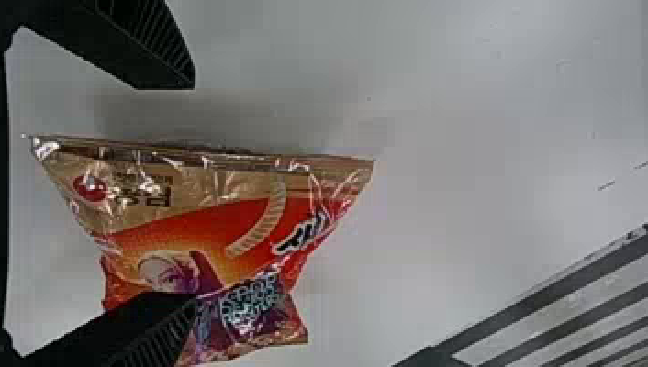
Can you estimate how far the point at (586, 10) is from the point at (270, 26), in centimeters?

20.1 centimeters.

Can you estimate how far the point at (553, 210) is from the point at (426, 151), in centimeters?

19.0 centimeters.

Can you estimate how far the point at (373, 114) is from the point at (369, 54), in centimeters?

4.3 centimeters.

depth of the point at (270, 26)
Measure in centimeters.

21.2 centimeters.

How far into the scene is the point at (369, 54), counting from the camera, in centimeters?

23.5 centimeters.

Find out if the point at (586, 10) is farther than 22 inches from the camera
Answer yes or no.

No.

